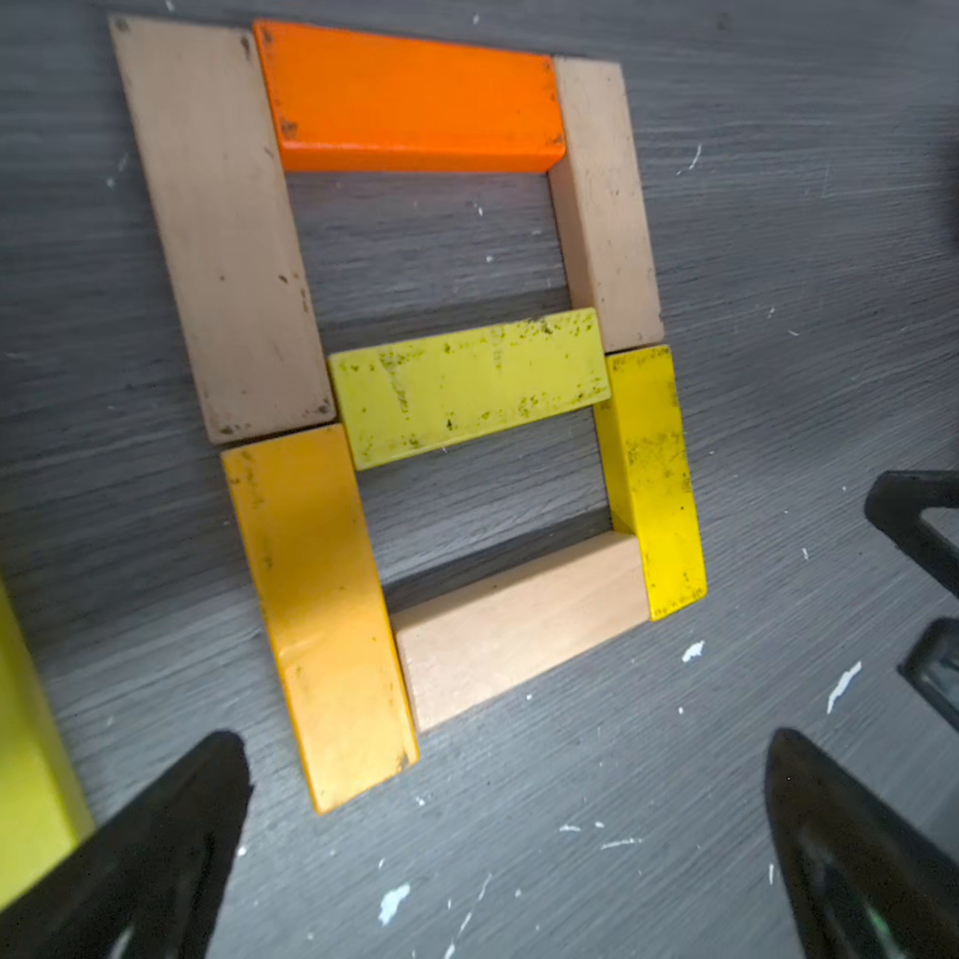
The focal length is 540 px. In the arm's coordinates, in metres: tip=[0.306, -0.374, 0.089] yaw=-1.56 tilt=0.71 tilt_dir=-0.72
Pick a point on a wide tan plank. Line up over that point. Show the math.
Wide tan plank: at (198, 101)
Spot straight below the gripper: (388, 669)
Error right in the picture: about -0.048 m
Error up in the picture: about 0.129 m
Picture right, in the arm's axes = (cos(yaw), sin(yaw)) = (cos(-1.56), sin(-1.56)) = (0.011, -1.000)
Picture up, in the arm's axes = (-sin(yaw), cos(yaw)) = (1.000, 0.011)
Move = error right * picture right + error up * picture up = -0.048 * (0.011, -1.000) + 0.129 * (1.000, 0.011) = (0.128, 0.049) m
Goal = tip + move = (0.306, -0.374) + (0.128, 0.049) = (0.434, -0.325) m
Distance to move = sqrt(0.128^2 + 0.049^2) = 0.137 m
Lined up before moving (within 0.02 m)? 0.137 >= 0.02, so no
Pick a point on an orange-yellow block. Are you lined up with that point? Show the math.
Orange-yellow block: at (384, 105)
Spot straight below the gripper: (388, 669)
Error right in the picture: about -0.003 m
Error up in the picture: about 0.142 m
Picture right, in the arm's axes = (cos(yaw), sin(yaw)) = (cos(-1.56), sin(-1.56)) = (0.011, -1.000)
Picture up, in the arm's axes = (-sin(yaw), cos(yaw)) = (1.000, 0.011)
Move = error right * picture right + error up * picture up = -0.003 * (0.011, -1.000) + 0.142 * (1.000, 0.011) = (0.142, 0.005) m
Goal = tip + move = (0.306, -0.374) + (0.142, 0.005) = (0.448, -0.369) m
Distance to move = sqrt(0.142^2 + 0.005^2) = 0.142 m
Lined up (within 0.02 m)? 0.142 >= 0.02, so no
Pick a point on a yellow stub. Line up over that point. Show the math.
Yellow stub: at (438, 391)
Spot straight below the gripper: (388, 669)
Error right in the picture: about 0.014 m
Error up in the picture: about 0.071 m
Picture right, in the arm's axes = (cos(yaw), sin(yaw)) = (cos(-1.56), sin(-1.56)) = (0.011, -1.000)
Picture up, in the arm's axes = (-sin(yaw), cos(yaw)) = (1.000, 0.011)
Move = error right * picture right + error up * picture up = 0.014 * (0.011, -1.000) + 0.071 * (1.000, 0.011) = (0.071, -0.013) m
Goal = tip + move = (0.306, -0.374) + (0.071, -0.013) = (0.377, -0.387) m
Distance to move = sqrt(0.071^2 + (-0.013)^2) = 0.072 m
Lined up before moving (within 0.02 m)? 0.072 >= 0.02, so no
